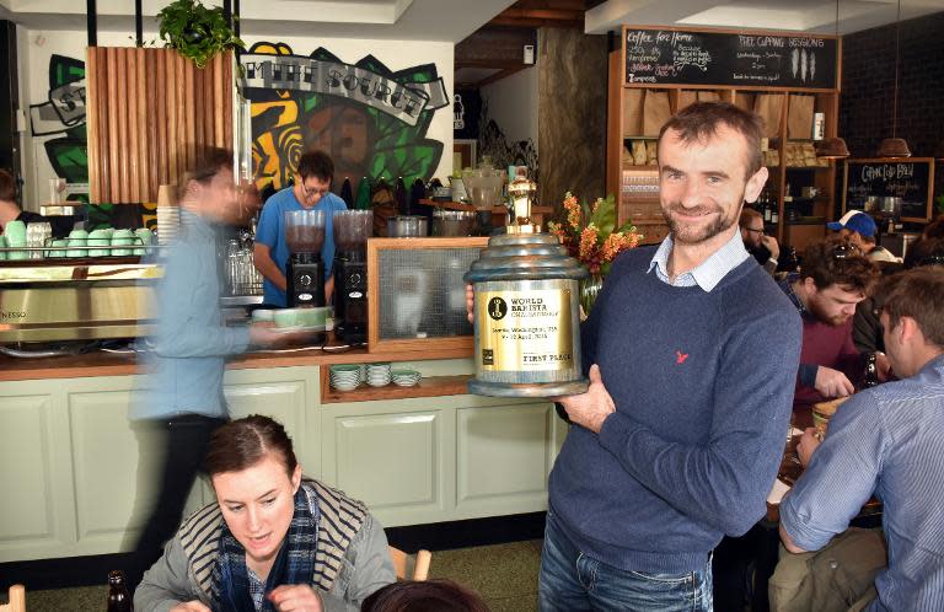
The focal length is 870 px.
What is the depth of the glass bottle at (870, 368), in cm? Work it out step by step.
Edges: (868, 353), (871, 386)
Physical size ≈ 12.9 cm
Apparent size = sqrt((871 - 868)^2 + (386 - 353)^2) = 33 px
Distance from the camera = focal length * physical size / apparent size = 870 * 12.9 / 33 = 340.1 cm
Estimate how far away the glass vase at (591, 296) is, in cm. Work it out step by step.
Edges: (602, 275), (583, 315)
Physical size ≈ 19.6 cm
Apparent size = sqrt((602 - 583)^2 + (315 - 275)^2) = 44 px
Distance from the camera = focal length * physical size / apparent size = 870 * 19.6 / 44 = 387.5 cm
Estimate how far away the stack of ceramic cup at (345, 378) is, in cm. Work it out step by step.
Edges: (329, 378), (361, 378)
Physical size ≈ 14.3 cm
Apparent size = 361 - 329 = 32 px
Distance from the camera = focal length * physical size / apparent size = 870 * 14.3 / 32 = 388.8 cm
